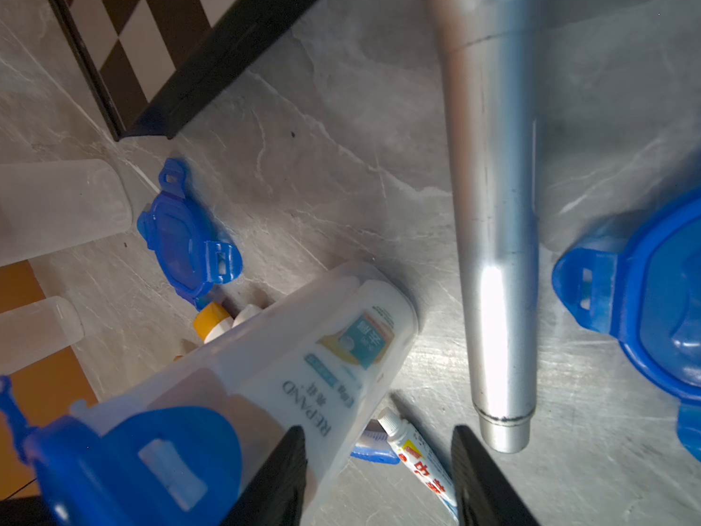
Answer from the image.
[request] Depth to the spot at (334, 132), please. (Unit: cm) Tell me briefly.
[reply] About 18.0 centimetres from the camera.
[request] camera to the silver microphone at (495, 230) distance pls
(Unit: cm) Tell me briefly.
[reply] Looks like 11.8 centimetres.
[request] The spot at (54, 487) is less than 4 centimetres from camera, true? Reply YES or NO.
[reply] NO
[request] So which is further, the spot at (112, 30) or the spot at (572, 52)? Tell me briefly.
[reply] That's the spot at (112, 30).
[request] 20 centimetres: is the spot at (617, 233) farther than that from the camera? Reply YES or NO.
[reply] NO
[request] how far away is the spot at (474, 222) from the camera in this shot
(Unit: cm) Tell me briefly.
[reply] 12.3 centimetres from the camera.
